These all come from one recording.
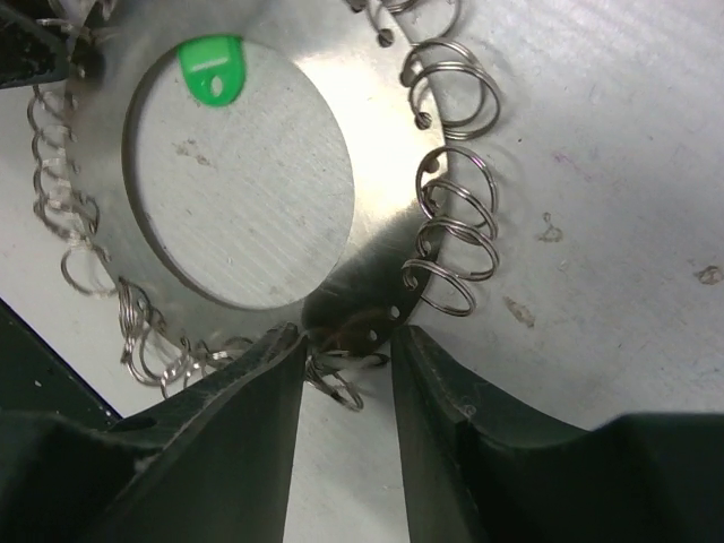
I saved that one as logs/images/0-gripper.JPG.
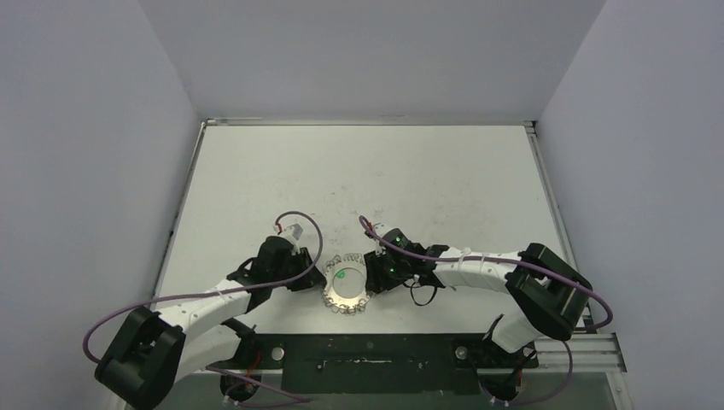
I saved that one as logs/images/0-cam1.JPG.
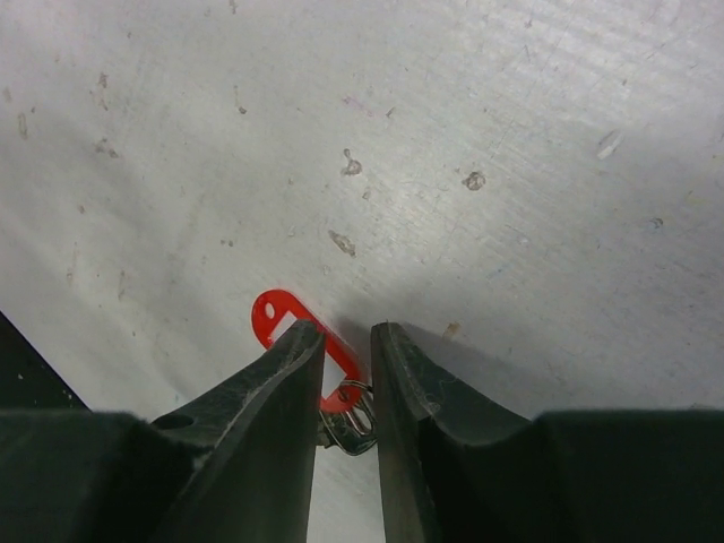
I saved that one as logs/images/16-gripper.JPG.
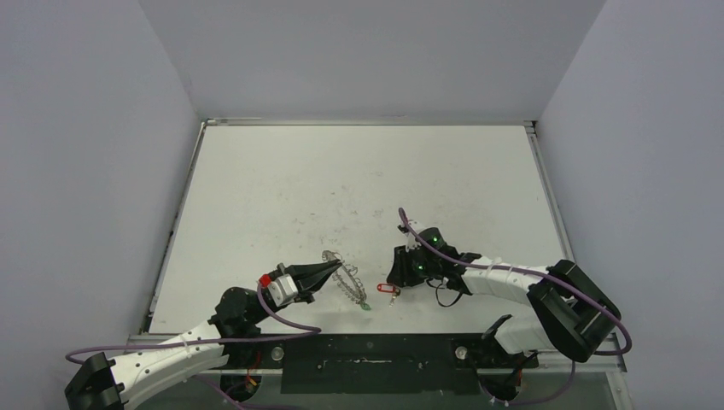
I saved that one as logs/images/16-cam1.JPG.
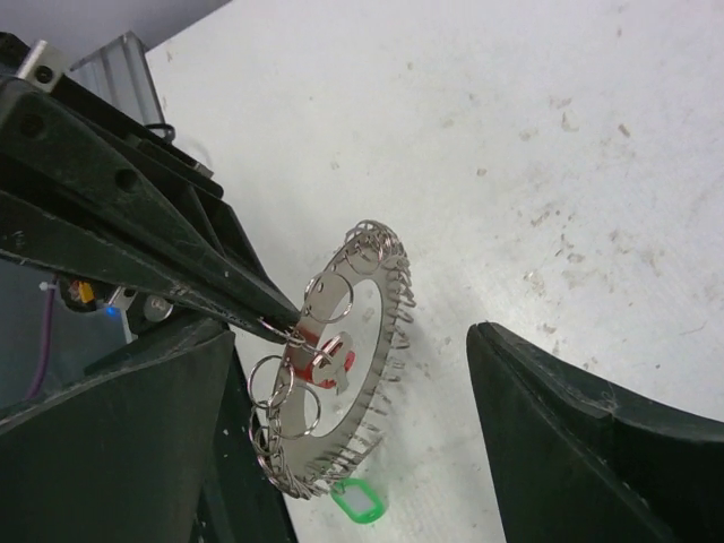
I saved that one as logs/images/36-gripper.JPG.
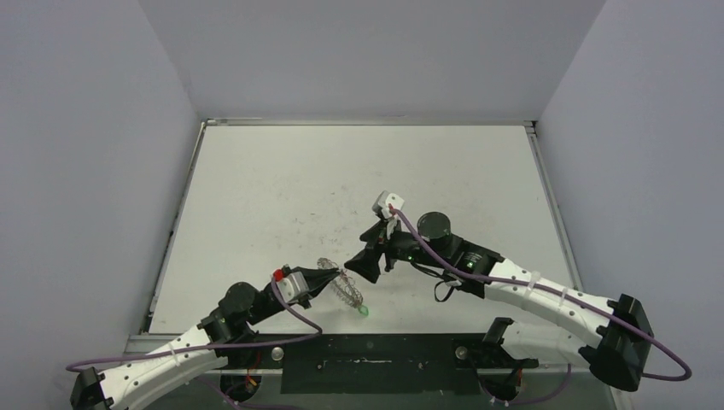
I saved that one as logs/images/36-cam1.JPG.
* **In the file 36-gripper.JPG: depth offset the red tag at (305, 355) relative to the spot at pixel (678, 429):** 0.139 meters
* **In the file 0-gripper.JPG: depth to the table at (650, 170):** 0.115 meters
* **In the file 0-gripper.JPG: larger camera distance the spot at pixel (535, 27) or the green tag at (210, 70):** the green tag at (210, 70)
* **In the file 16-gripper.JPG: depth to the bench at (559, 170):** 0.120 meters
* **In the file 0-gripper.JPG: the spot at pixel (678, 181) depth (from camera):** 0.113 meters
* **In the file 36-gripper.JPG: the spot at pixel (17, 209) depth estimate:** 0.160 meters
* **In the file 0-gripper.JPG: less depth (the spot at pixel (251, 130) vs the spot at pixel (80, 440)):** the spot at pixel (80, 440)
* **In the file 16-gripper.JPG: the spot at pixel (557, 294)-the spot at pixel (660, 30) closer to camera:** the spot at pixel (660, 30)
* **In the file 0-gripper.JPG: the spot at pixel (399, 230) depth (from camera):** 0.142 meters
